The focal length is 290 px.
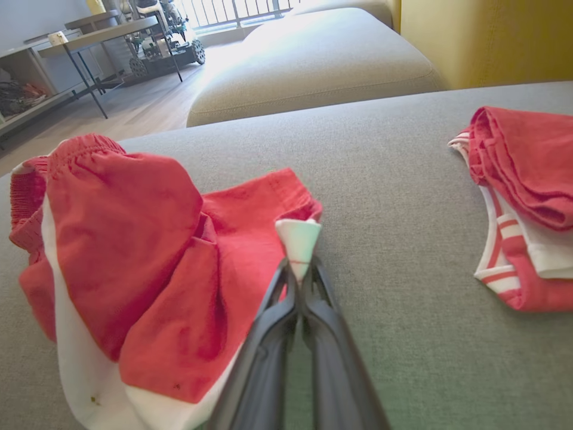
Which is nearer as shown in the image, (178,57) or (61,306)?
(61,306)

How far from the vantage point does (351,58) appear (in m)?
0.663

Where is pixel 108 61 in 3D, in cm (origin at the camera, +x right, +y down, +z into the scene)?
(-167.7, -144.0, 288.5)

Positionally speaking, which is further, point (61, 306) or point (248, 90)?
point (248, 90)

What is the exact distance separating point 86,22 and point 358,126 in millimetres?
3129

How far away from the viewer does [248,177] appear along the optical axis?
0.277m

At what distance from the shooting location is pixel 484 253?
0.544 feet

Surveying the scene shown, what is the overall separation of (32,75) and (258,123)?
2.604m

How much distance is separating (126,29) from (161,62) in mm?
627

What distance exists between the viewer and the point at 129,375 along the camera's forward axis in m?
0.127

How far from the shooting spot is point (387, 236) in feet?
0.626

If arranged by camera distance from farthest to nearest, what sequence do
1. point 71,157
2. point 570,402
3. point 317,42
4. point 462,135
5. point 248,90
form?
point 317,42 → point 248,90 → point 462,135 → point 71,157 → point 570,402

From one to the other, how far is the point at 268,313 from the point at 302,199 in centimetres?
11.3

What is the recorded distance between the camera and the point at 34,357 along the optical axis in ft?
0.594

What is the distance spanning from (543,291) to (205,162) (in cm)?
29.6

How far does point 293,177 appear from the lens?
0.659 feet

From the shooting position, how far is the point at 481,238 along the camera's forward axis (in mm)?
175

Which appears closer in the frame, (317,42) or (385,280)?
(385,280)

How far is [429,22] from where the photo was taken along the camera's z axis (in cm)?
77.2

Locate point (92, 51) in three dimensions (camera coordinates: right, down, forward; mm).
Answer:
(-1718, -1448, 2716)

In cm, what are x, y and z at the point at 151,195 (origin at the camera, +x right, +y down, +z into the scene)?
(-7.1, -1.0, 15.8)

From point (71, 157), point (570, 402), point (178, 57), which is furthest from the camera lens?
point (178, 57)

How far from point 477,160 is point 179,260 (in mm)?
204
